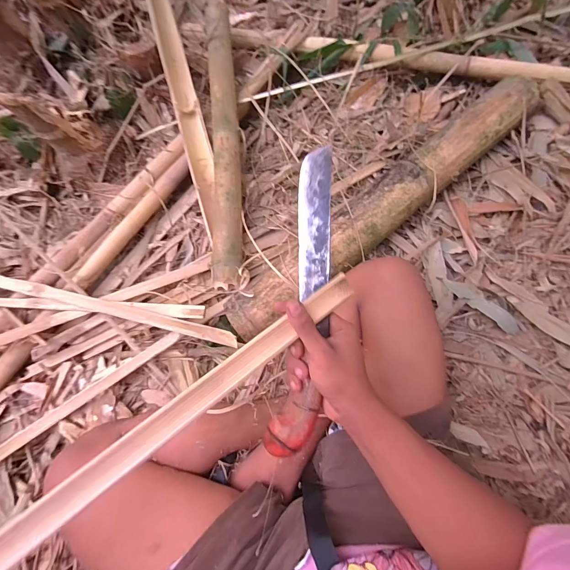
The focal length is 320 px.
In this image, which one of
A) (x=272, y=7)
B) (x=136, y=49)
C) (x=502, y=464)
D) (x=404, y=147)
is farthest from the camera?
(x=272, y=7)

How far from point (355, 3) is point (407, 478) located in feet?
4.29

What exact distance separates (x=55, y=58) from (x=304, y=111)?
73.2 cm

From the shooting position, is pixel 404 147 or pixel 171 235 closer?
pixel 404 147

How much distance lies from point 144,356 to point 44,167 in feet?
2.22

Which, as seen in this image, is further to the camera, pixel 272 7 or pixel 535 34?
pixel 272 7

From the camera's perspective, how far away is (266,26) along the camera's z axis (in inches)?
35.67

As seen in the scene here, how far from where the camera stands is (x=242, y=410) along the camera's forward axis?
0.56m

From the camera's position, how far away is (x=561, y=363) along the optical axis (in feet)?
1.75

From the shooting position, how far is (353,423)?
336 millimetres

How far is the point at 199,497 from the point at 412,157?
0.72 metres

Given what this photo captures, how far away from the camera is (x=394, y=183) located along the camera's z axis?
2.115 feet

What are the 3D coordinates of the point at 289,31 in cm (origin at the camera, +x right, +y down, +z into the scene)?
(1.4, -74.5, 85.5)

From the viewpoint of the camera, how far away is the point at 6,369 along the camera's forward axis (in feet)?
2.54

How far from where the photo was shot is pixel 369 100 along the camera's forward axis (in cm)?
82.0

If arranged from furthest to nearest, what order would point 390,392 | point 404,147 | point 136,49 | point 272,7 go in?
1. point 272,7
2. point 136,49
3. point 404,147
4. point 390,392

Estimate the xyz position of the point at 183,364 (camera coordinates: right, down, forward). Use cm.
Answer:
(-21.0, 16.4, 72.9)

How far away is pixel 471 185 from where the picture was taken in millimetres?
710

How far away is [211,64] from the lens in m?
0.79

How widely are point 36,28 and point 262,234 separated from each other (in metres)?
0.89

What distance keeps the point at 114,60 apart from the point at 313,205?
38.55 inches

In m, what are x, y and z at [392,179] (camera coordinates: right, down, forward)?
(0.237, -0.232, 0.650)

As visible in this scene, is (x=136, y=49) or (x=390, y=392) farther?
(x=136, y=49)
